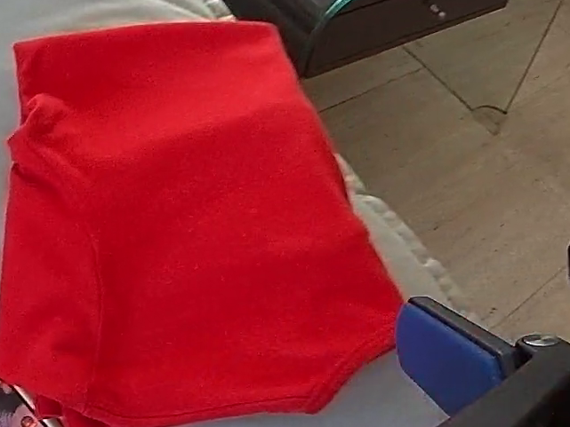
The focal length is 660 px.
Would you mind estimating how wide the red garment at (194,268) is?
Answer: 197 millimeters
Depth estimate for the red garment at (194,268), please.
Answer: 352 millimeters
